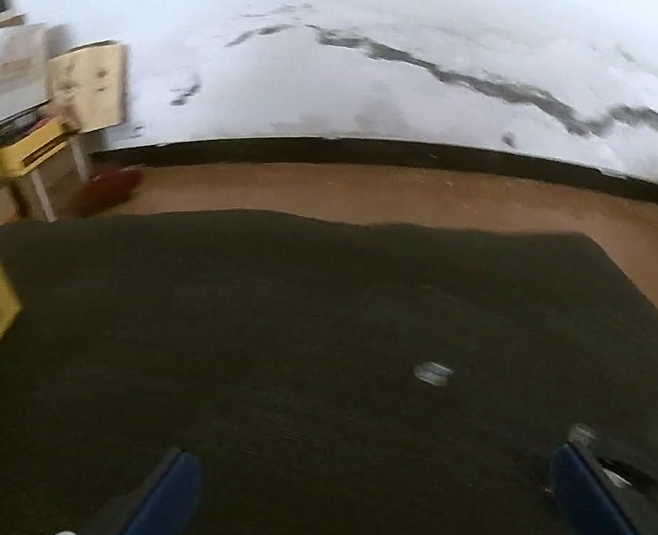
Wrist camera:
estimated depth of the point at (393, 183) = 149.2 centimeters
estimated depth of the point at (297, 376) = 30.1 centimeters
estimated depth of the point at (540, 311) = 34.4 centimeters
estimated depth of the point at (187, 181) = 159.6 centimeters
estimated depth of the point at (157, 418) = 27.5 centimeters
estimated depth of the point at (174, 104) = 155.9 centimeters
